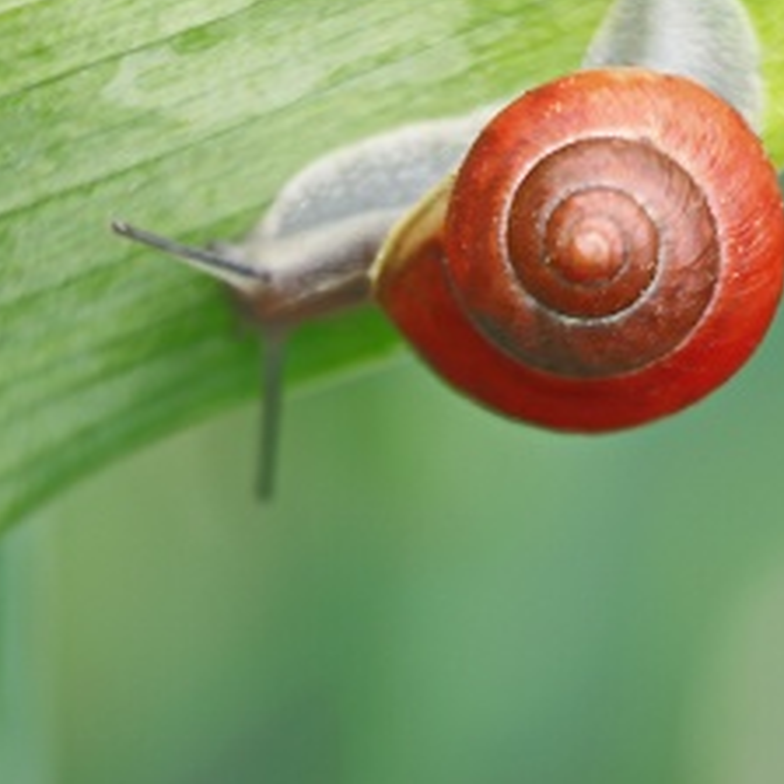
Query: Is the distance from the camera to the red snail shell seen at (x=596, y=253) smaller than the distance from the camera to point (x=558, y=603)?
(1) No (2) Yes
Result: (2)
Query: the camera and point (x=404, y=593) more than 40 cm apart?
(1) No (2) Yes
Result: (1)
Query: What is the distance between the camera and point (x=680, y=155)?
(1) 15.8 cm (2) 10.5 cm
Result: (1)
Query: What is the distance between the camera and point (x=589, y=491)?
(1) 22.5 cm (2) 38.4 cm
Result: (1)
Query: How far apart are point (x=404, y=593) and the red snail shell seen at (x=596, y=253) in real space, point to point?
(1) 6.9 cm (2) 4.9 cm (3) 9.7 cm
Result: (1)
